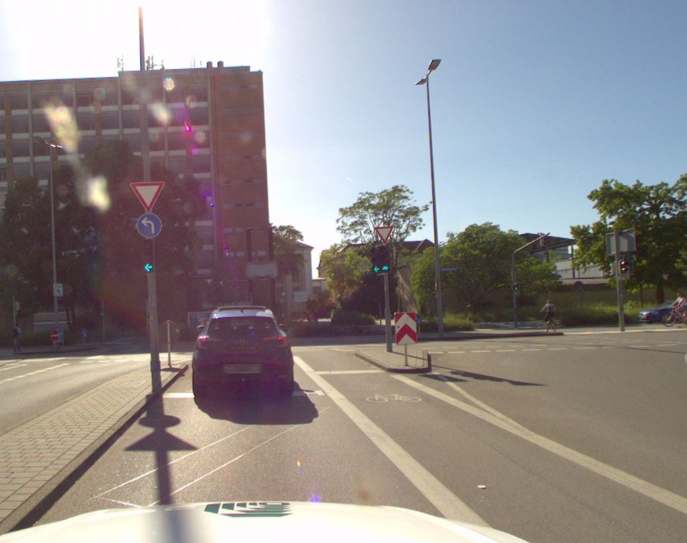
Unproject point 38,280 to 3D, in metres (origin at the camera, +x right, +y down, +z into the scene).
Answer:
(-29.71, 0.75, 45.86)

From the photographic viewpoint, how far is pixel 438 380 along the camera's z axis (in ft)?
35.7

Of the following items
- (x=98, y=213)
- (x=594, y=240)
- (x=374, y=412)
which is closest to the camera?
(x=374, y=412)

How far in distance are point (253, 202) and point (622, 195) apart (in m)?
46.1

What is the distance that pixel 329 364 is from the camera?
1382 cm

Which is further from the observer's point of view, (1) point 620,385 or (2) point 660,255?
(2) point 660,255

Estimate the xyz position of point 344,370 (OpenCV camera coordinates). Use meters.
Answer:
(-0.10, 2.36, 12.72)

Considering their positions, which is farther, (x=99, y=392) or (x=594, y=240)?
(x=594, y=240)

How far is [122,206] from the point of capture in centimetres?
5322

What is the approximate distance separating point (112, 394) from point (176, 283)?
43.6 metres

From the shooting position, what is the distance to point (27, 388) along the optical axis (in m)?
9.81

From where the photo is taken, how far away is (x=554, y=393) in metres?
9.43

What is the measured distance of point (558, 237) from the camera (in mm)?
78137

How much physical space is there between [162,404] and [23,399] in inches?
116

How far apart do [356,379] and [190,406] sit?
13.6 ft

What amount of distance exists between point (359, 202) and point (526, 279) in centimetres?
2800

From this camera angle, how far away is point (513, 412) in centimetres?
783

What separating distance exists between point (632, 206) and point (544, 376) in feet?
151

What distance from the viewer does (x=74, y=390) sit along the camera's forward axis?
9.35 m

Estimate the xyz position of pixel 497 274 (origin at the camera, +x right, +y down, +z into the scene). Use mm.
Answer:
(11036, 356, 42840)

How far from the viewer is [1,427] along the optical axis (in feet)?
20.3

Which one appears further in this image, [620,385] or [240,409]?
[620,385]

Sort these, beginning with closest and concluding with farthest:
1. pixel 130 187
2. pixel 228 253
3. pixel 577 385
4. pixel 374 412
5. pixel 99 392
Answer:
pixel 374 412
pixel 99 392
pixel 577 385
pixel 130 187
pixel 228 253
